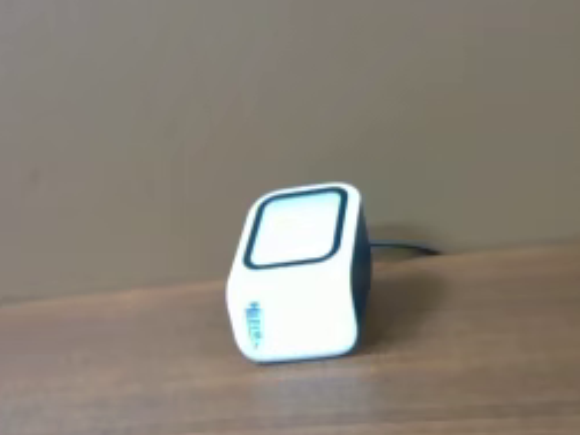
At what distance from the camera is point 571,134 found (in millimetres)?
558

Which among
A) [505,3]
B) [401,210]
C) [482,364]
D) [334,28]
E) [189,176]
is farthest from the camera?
[189,176]

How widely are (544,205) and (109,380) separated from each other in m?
0.362

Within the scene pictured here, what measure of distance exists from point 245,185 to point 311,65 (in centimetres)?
12.2

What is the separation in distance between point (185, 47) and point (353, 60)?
13.6cm

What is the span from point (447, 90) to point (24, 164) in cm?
38.4

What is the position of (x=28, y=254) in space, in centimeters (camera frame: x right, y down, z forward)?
(-24.1, 3.7, 75.5)

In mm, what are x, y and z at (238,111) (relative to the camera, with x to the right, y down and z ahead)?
(-39, -85, 634)

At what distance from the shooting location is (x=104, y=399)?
21.49 inches

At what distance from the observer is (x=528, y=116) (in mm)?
563

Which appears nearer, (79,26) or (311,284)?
(311,284)

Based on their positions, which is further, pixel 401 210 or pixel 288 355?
pixel 401 210

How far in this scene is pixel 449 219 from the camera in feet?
2.019

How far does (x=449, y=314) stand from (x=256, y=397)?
0.490 feet

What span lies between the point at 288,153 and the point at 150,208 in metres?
0.143

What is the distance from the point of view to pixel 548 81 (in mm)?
549

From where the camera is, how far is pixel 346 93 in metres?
0.600

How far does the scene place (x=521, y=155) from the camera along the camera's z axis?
576 millimetres

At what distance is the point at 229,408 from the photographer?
491 millimetres

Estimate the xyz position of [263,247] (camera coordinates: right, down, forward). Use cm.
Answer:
(-1.7, 2.2, 54.6)

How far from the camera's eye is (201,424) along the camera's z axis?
1.582ft

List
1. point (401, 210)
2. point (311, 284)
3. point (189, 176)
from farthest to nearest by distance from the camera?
point (189, 176) > point (401, 210) > point (311, 284)

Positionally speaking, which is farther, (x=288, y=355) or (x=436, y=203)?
(x=436, y=203)
